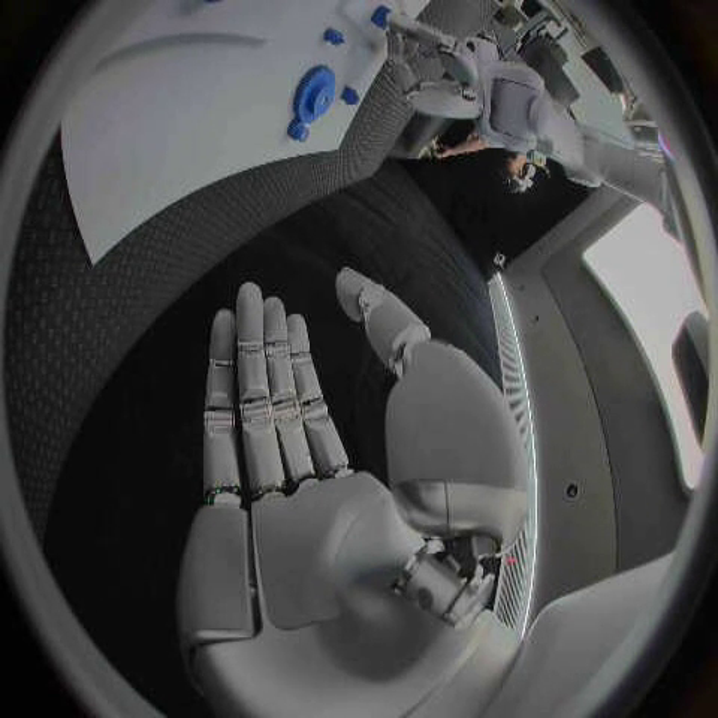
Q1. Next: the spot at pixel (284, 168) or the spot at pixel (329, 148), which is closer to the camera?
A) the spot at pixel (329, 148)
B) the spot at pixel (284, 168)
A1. B

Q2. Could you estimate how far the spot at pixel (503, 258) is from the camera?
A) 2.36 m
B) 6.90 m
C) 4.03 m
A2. A

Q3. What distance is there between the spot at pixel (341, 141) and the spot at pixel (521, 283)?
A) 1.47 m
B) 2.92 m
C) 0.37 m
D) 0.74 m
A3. B

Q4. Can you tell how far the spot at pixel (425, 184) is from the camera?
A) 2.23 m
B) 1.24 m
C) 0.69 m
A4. A

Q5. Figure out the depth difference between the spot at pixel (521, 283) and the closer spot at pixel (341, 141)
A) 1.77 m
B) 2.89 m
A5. A

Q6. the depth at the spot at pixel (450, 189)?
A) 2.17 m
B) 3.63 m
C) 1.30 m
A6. A

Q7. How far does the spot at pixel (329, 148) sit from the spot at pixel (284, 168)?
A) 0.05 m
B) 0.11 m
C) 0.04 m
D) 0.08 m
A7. B

